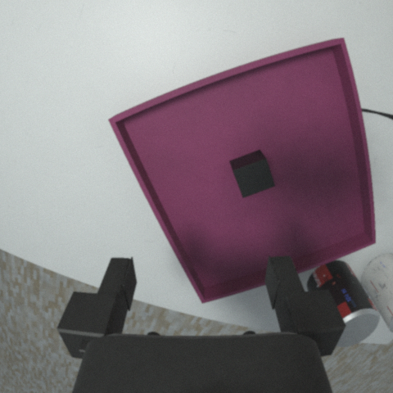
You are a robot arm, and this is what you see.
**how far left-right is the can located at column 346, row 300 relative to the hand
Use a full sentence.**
The horizontal offset in the image from the tool tip to the can located at column 346, row 300 is 0.181m right.

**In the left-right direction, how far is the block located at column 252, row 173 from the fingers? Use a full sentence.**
To be in line with the block located at column 252, row 173, the fingertips should slide 0.054m right.

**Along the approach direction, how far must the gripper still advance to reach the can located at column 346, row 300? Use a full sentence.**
Along the tool axis, the can located at column 346, row 300 sits beyond the tool tip by 0.103m.

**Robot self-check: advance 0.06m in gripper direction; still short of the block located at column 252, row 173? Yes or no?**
yes

